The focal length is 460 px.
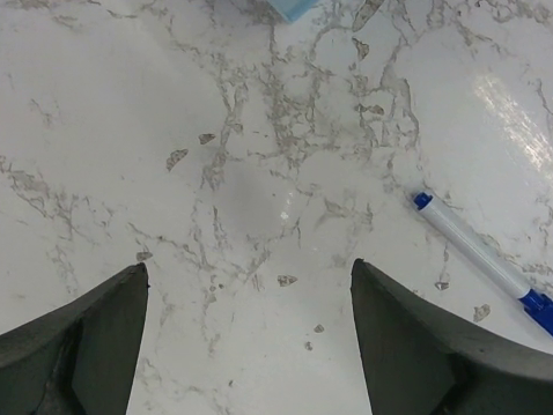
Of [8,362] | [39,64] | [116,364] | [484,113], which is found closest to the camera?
[8,362]

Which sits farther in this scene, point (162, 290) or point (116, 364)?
point (162, 290)

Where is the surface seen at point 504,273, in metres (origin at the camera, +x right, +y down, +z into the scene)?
(0.114, 0.033, 0.231)

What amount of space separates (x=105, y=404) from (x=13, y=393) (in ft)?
0.15

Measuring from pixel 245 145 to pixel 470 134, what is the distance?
0.11 meters

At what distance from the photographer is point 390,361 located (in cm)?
10.8

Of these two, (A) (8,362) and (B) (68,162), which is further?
(B) (68,162)

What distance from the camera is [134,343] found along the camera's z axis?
128 mm

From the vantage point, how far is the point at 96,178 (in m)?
0.26

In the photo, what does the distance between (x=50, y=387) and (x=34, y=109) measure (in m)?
0.23

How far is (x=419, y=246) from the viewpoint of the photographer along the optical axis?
0.795ft

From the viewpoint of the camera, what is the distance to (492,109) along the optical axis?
0.741ft

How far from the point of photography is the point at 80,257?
0.27m

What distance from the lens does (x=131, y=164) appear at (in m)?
0.26

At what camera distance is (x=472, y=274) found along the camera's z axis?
0.790ft

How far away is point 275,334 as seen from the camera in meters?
0.26

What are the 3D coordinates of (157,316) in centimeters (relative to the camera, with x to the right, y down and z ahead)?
(-7.2, 6.6, 27.1)

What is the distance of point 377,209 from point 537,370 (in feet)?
0.59

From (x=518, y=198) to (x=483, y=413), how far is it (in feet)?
0.63

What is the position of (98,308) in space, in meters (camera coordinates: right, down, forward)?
(-0.041, 0.023, 0.101)

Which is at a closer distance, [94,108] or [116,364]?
[116,364]

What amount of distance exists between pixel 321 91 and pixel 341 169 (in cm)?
4.1

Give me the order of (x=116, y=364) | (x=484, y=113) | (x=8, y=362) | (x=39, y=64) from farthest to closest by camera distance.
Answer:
(x=39, y=64) > (x=484, y=113) > (x=116, y=364) > (x=8, y=362)
